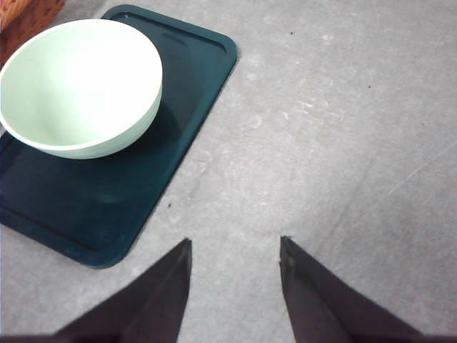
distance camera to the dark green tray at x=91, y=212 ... 28.0 cm
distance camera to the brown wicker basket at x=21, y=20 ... 32.4 cm
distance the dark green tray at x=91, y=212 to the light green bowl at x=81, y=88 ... 12.5 cm
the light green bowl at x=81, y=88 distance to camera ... 31.8 cm
